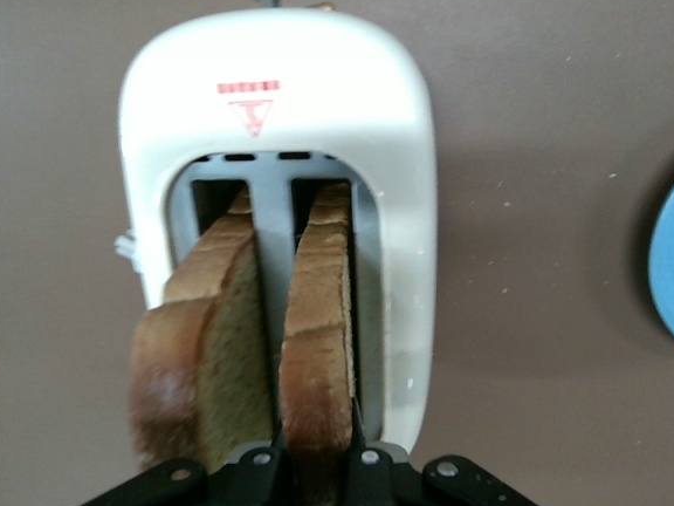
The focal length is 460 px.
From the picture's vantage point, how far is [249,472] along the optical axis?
11.3 cm

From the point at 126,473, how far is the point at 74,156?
330 mm

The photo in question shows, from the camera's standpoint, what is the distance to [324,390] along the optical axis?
118 millimetres

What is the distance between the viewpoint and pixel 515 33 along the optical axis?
286 millimetres

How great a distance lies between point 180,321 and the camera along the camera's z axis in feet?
0.46

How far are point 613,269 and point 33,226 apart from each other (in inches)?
18.49

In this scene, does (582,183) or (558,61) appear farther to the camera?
(582,183)

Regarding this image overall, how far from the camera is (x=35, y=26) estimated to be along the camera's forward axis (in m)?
0.33

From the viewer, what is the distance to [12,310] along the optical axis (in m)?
0.43

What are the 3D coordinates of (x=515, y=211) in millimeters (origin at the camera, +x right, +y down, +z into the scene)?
(130, -30, 325)

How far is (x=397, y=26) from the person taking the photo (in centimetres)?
29.6

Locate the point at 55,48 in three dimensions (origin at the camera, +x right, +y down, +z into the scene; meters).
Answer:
(-0.206, -0.150, 0.336)

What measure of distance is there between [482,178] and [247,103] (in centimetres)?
20.6

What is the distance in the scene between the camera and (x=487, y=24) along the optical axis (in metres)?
0.29

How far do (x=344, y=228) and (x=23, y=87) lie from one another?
12.45 inches

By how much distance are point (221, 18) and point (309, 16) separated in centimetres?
3.3

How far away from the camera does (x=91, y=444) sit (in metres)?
0.47

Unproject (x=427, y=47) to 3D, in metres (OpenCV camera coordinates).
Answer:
(0.060, -0.136, 0.297)

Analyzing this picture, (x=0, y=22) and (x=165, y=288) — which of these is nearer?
(x=165, y=288)

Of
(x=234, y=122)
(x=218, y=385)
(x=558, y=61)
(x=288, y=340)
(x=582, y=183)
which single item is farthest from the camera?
(x=582, y=183)

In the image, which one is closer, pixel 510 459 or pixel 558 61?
pixel 558 61

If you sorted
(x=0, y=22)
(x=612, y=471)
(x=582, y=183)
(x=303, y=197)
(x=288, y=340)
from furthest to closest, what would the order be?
(x=612, y=471) > (x=0, y=22) > (x=582, y=183) > (x=303, y=197) > (x=288, y=340)

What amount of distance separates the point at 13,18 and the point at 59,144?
90mm
